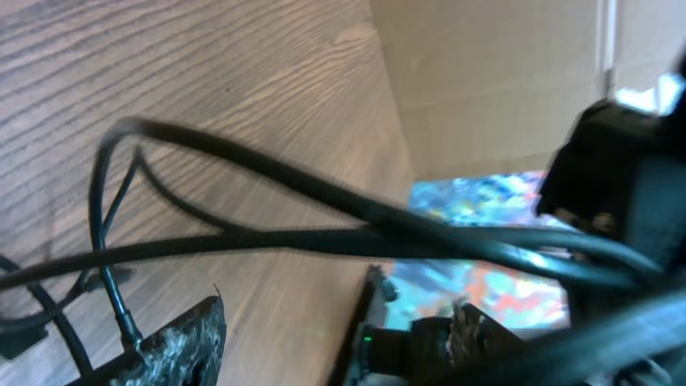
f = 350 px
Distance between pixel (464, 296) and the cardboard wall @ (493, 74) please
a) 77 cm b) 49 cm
a)
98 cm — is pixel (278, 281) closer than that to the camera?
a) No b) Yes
b)
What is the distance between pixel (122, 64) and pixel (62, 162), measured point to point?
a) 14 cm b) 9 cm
b)
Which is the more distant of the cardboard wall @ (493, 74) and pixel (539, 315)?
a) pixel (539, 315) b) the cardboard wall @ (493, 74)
a)
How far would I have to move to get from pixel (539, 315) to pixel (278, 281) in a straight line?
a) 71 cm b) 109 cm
b)
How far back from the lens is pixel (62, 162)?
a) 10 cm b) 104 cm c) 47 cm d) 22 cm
d)
